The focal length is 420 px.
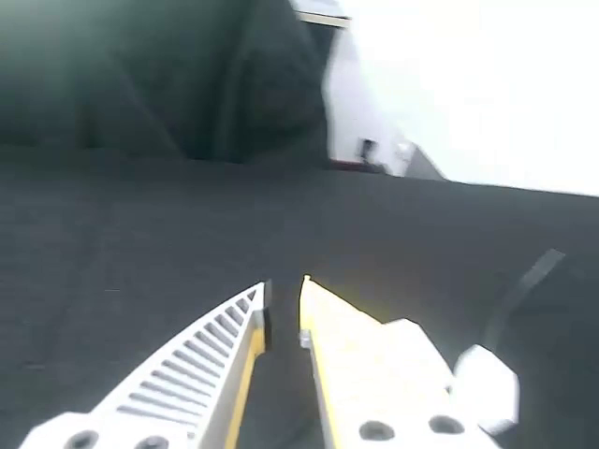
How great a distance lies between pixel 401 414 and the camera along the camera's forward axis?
2.88 inches

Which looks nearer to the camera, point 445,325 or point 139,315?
point 139,315

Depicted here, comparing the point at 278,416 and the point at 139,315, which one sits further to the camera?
the point at 139,315

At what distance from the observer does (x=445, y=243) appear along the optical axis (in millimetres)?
423

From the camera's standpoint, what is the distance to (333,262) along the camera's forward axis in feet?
1.219

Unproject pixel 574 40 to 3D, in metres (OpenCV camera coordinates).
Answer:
(0.576, -0.362, 0.859)

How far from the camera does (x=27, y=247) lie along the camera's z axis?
0.329m

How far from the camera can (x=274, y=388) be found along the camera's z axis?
26.6cm

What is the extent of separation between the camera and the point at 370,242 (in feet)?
1.324

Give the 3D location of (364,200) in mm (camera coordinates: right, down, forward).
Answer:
(82, -20, 463)

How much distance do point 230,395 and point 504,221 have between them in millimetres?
464

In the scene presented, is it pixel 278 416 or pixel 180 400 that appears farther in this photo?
pixel 278 416

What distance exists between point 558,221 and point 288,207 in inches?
12.67

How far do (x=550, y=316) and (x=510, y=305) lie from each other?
0.110 ft

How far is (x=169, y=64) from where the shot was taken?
1.413 ft

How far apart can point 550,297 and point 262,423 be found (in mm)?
287

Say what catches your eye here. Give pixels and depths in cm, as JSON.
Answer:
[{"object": "black table", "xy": [141, 225], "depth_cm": 37.0}]

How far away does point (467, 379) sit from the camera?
10.98 inches
